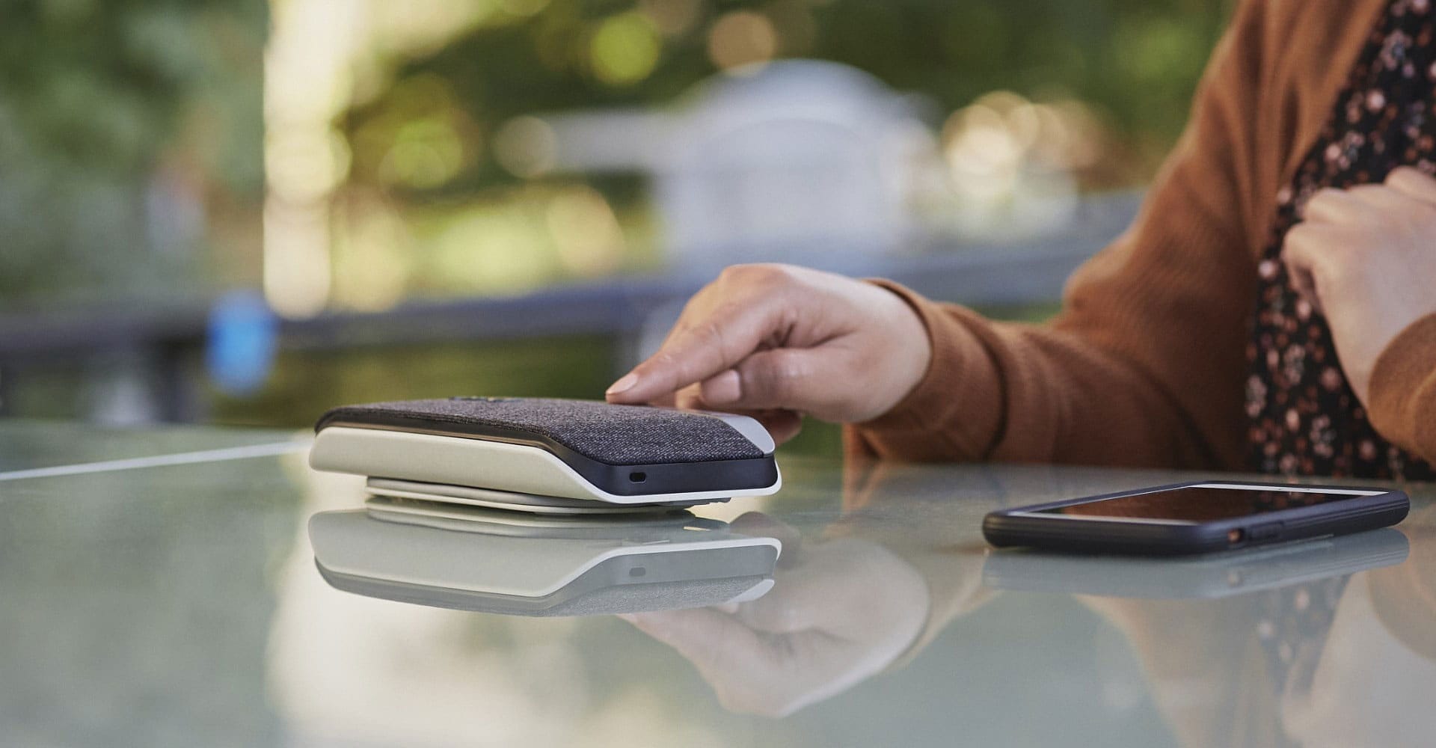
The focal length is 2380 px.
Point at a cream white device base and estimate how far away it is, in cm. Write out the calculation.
Pixel: (482, 470)
Edge pixels: (313, 448), (774, 491)
Span in the image = sqrt((774 - 313)^2 + (491 - 448)^2) = 463 px
Physical span ≈ 16.4 cm
Depth = focal length * physical span / span in the image = 2380 * 16.4 / 463 = 84.3 cm
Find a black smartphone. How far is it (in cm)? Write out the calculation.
Pixel: (1195, 518)
Edge pixels: (983, 530), (1407, 504)
Span in the image = sqrt((1407 - 983)^2 + (530 - 504)^2) = 425 px
Physical span ≈ 13.4 cm
Depth = focal length * physical span / span in the image = 2380 * 13.4 / 425 = 75.0 cm
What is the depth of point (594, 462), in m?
0.800
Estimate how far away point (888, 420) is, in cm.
116.2
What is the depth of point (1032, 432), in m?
1.225
